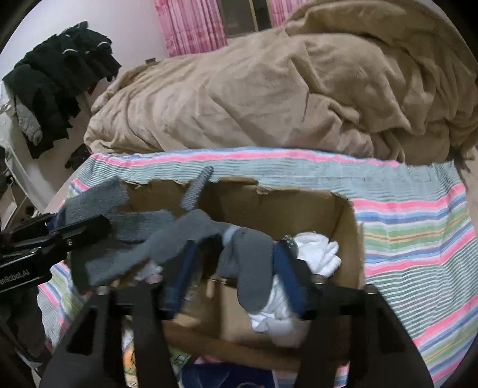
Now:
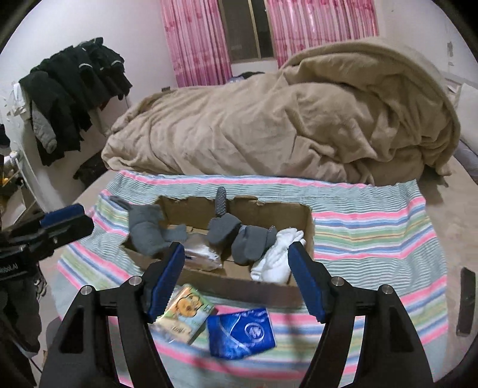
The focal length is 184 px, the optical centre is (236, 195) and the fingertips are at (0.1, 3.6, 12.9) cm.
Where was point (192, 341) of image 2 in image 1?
out of view
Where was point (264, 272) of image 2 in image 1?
[274, 322]
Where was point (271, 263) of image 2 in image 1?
[285, 309]
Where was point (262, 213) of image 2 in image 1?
[267, 206]
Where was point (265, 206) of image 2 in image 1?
[271, 196]
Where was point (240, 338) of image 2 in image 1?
out of view
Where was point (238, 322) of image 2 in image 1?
[227, 379]
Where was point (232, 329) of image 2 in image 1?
[218, 387]
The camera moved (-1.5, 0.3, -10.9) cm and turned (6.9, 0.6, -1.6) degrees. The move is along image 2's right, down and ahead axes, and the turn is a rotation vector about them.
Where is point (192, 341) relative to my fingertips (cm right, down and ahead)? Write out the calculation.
Match in image 1: out of view, so can't triangulate
Depth by eye ≈ 16.8 cm
Right of the camera ≈ -5.3 cm
Down from the camera ≈ 17.8 cm
Offset = (right, down, depth) − fingertips = (-5.3, 17.8, 16.8) − (0.1, 3.6, 12.9) = (-5.4, 14.2, 3.9) cm
Between the fingers? no
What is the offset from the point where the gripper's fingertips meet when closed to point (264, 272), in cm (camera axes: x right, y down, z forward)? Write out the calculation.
Match in image 1: (274, 322)
Lens distortion: too large to triangulate
Depth by eye ≈ 19.9 cm
Right of the camera ≈ 3.3 cm
Down from the camera ≈ 8.9 cm
Offset = (right, down, depth) − fingertips = (3.3, 8.9, 19.9) − (0.1, 3.6, 12.9) = (3.2, 5.3, 7.0) cm
Between the fingers? no
